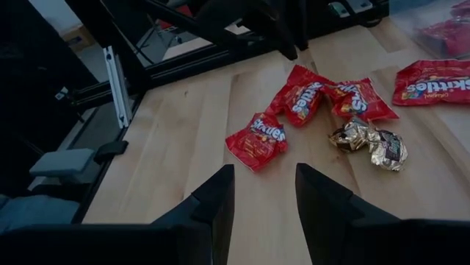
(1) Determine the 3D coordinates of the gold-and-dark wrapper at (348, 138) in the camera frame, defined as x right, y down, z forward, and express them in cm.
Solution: (10.9, 0.6, 23.1)
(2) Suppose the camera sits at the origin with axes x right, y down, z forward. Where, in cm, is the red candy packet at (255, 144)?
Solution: (2.2, 1.4, 27.9)
